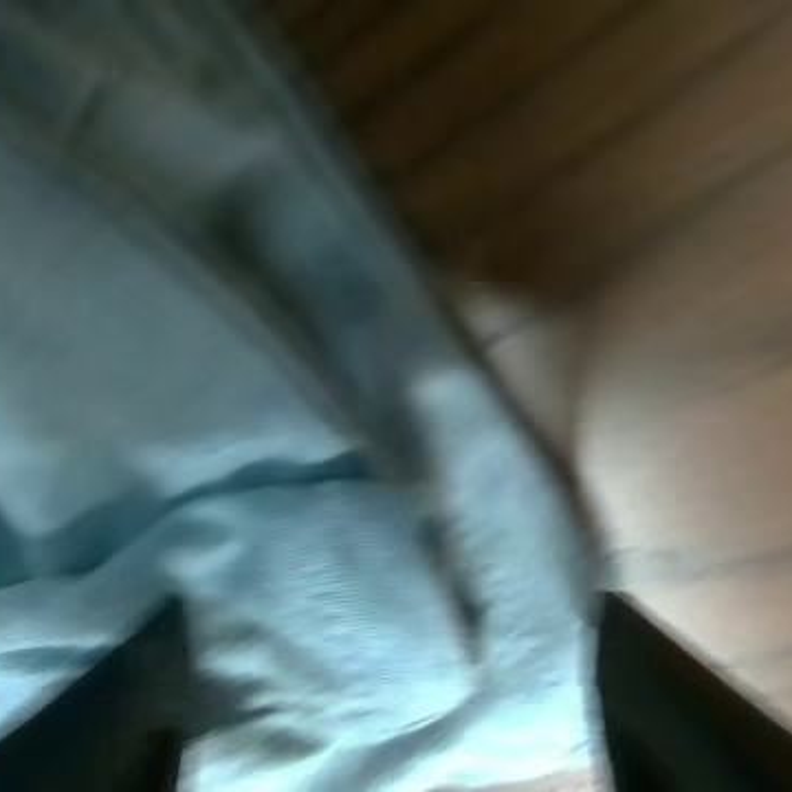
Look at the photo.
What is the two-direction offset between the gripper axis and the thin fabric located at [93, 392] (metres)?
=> Go 0.036 m to the left and 0.035 m up.
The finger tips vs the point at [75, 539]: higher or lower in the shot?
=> The finger tips are lower in the shot.
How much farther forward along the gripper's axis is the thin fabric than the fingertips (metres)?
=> About 0.008 m.
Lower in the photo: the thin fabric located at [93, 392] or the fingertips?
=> The fingertips are lower in the photo.
